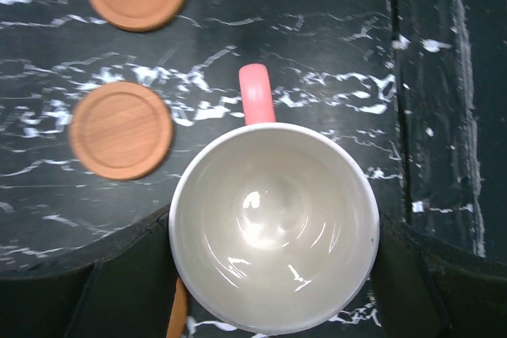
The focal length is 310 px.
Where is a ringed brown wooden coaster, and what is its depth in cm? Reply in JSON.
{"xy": [120, 126], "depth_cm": 27.2}
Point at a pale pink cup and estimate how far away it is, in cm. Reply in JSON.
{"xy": [274, 217], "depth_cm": 14.8}
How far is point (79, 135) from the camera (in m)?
0.268
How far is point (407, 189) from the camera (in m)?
0.294
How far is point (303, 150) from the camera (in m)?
0.130
